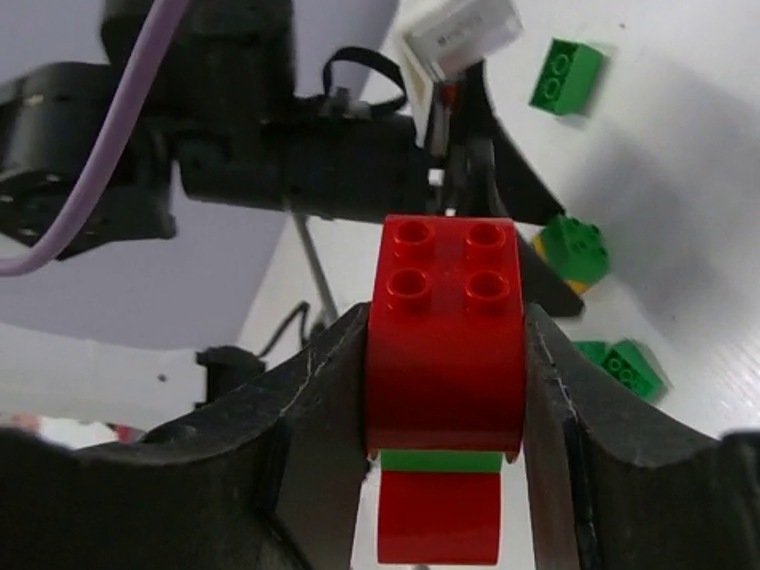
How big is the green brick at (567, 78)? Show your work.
Real size ≈ 4.6 cm
Opposite edges: (554, 114), (580, 44)
Size in pixels = √((580 - 554)² + (114 - 44)²) = 75 px
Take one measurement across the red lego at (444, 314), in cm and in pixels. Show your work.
Real size ≈ 5.2 cm
Opposite edges: (444, 218), (444, 449)
Size in pixels = 449 - 218 = 231 px
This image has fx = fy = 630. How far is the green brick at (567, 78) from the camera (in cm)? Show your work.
Distance from the camera = focal length × real size / size in pixels = 630 × 4.6 / 75 = 38.6 cm
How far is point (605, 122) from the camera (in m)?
0.396
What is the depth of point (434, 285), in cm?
13.5
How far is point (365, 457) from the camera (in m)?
0.127
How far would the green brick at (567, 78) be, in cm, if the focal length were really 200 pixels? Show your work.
Distance from the camera = focal length × real size / size in pixels = 200 × 4.6 / 75 = 12.3 cm
